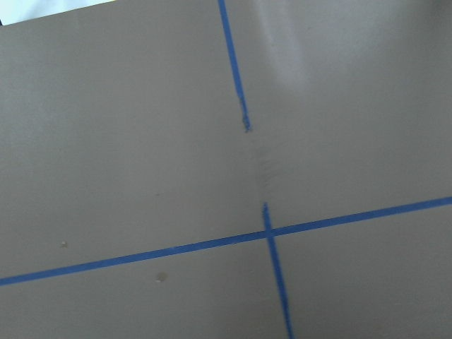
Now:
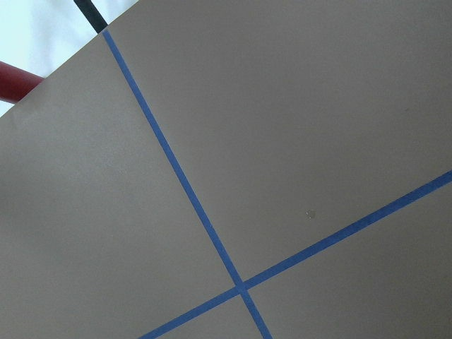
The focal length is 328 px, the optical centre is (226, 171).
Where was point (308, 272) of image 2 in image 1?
[43, 287]
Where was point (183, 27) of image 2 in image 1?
[41, 61]
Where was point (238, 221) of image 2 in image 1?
[11, 229]
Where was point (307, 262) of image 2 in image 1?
[46, 279]
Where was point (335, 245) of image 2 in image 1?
[70, 274]
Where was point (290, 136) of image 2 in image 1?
[77, 180]
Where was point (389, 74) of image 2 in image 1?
[159, 164]
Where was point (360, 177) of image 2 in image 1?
[109, 230]
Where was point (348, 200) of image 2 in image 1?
[93, 244]
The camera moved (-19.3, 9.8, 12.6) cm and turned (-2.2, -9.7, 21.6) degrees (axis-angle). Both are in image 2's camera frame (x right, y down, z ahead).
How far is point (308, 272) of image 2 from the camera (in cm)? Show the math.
Match in image 1: (43, 287)
Lens distortion: small
Without the rotation = (43, 287) rotated by (2.2, 9.7, -21.6) degrees = (158, 311)
Parallax in x = 158 − 308 = -150 px
Pixels from centre = 158 − 226 = -68 px
Depth = (focal length × move right − pixels from centre × move ahead) ÷ parallax = (328 × (-19.3) − (-68) × 12.6) ÷ (-150) = (-6330.4 − (-856.8)) ÷ (-150) = -5473.6 ÷ (-150) = 36.5 cm
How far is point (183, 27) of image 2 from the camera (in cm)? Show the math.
Match in image 1: (41, 61)
Lens distortion: small
Without the rotation = (41, 61) rotated by (2.2, 9.7, -21.6) degrees = (79, 118)
Parallax in x = 79 − 183 = -104 px
Pixels from centre = 79 − 226 = -147 px
Depth = (focal length × move right − pixels from centre × move ahead) ÷ parallax = (328 × (-19.3) − (-147) × 12.6) ÷ (-104) = (-6330.4 − (-1852.2)) ÷ (-104) = -4478.2 ÷ (-104) = 43.1 cm
